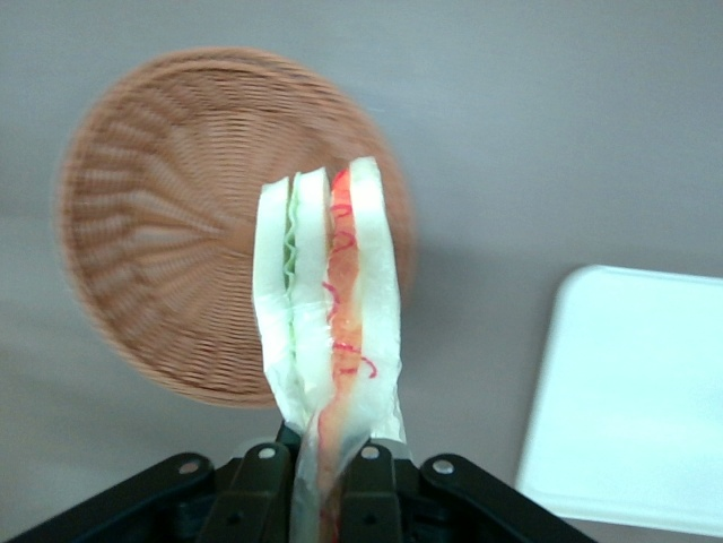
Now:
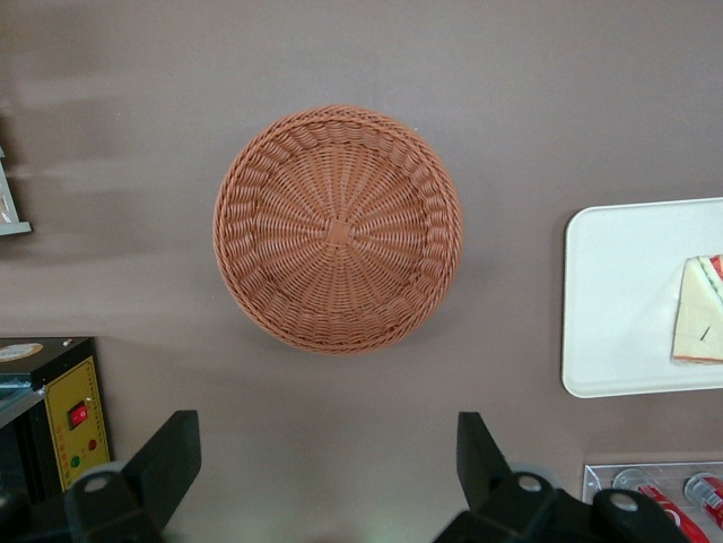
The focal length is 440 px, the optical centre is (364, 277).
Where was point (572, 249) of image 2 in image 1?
[562, 314]
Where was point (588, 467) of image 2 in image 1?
out of view
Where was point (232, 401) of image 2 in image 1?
[82, 426]
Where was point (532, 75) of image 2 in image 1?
[552, 60]
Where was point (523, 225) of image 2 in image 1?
[502, 270]
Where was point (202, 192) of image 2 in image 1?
[66, 145]
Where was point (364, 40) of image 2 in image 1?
out of view
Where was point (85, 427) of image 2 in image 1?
out of view
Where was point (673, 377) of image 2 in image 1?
[665, 503]
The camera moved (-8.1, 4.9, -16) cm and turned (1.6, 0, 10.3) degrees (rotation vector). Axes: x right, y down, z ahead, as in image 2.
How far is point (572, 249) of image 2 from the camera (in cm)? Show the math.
In image 1: (562, 314)
Lens distortion: small
With the camera's turn undone = (562, 314) rotated by (-1.6, 0, -10.3) degrees = (567, 290)
Disparity in y = 290 - 249 = 41 px
Pixels from centre = 290 - 277 = 13 px
Depth = (focal length · move down - pixels from centre · move ahead) / disparity = (440 · 4.9 - 13 · (-16)) / 41 = (2156 - (-208)) / 41 = 2364 / 41 = 57.7 cm
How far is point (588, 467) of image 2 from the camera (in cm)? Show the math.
In image 1: out of view, so can't triangulate
Depth by eye ≈ 64.6 cm
